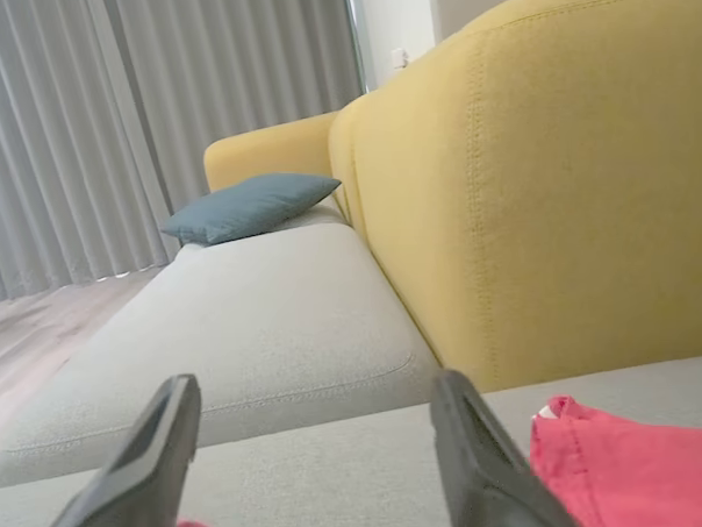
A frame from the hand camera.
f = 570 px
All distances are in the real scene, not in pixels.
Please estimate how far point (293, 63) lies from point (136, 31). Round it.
My estimate is 1.0m.
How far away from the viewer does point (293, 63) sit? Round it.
It's about 3.7m away.
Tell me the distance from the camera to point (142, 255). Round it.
Estimated at 3.8m.
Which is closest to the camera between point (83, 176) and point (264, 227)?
I'd say point (264, 227).
